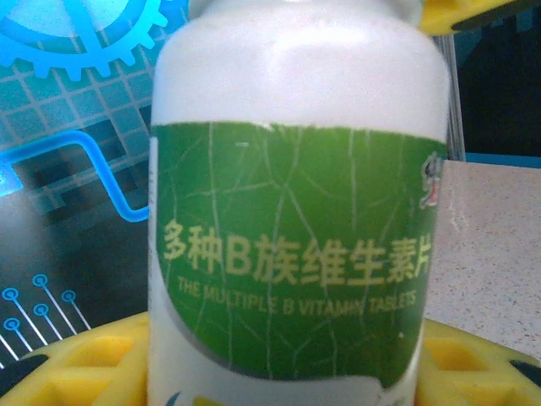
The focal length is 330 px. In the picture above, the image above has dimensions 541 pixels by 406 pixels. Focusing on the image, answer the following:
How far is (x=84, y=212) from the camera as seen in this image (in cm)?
45.7

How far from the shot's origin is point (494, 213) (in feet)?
1.550

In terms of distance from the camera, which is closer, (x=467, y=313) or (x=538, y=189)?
(x=467, y=313)

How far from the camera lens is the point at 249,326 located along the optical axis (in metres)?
0.046

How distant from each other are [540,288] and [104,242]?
0.537 meters

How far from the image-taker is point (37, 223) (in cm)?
43.5

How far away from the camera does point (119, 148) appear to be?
46.2 cm

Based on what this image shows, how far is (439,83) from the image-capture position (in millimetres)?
47

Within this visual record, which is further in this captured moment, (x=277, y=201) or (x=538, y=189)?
(x=538, y=189)

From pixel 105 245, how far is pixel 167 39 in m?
0.309

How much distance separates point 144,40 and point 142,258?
31.4 centimetres

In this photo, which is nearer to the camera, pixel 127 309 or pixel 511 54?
pixel 127 309

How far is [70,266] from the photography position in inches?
18.15

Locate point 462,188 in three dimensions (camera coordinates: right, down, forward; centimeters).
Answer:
(33.4, -2.5, 56.8)

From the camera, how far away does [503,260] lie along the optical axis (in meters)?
0.385

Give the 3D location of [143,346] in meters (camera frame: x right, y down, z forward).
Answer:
(-0.025, 0.029, 0.065)
